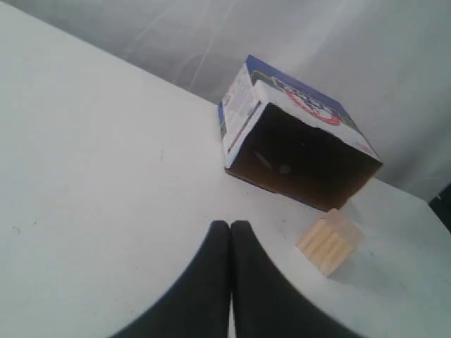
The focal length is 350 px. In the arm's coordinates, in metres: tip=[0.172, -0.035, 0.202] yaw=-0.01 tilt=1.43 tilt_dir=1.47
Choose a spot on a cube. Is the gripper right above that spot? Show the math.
Cube: at (330, 244)
Going straight down, the gripper lands: below the picture
Offset right in the picture ≈ 0.254 m
Offset up in the picture ≈ 0.257 m
Picture right, in the arm's axes = (cos(yaw), sin(yaw)) = (cos(-0.01), sin(-0.01)) = (1.000, -0.010)
Picture up, in the arm's axes = (-sin(yaw), cos(yaw)) = (0.010, 1.000)
Move = offset right * picture right + offset up * picture up = 0.254 * (1.000, -0.010) + 0.257 * (0.010, 1.000) = (0.257, 0.254) m
Target = tip + move = (0.172, -0.035) + (0.257, 0.254) = (0.429, 0.219) m
Length of the move = sqrt(0.257^2 + 0.254^2) = 0.361 m
Lined up (within 0.02 m)? 0.361 >= 0.02, so no
